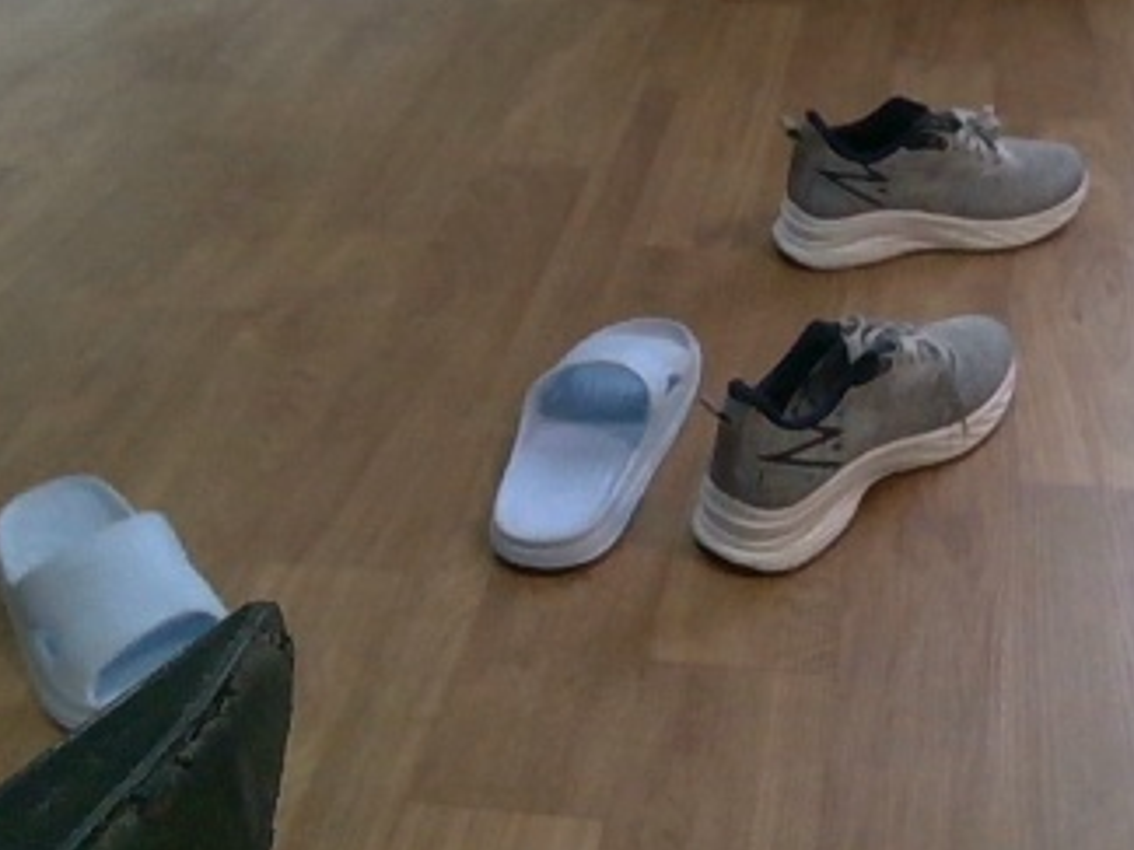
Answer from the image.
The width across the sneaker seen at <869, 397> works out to 0.098 metres.
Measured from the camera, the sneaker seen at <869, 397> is 0.865 metres away.
